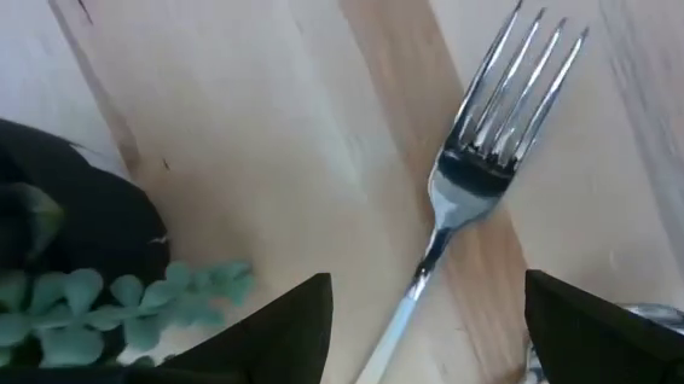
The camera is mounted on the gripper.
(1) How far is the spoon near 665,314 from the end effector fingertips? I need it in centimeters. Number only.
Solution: 8.3
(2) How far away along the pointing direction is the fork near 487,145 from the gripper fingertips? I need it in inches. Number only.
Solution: 1.3
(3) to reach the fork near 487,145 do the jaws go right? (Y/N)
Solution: Y
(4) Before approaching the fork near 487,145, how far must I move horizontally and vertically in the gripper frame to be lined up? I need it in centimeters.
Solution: 2.2 to the right and 3.5 up
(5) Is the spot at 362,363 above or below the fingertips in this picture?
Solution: below
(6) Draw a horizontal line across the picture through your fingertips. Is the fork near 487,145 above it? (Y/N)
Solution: Y
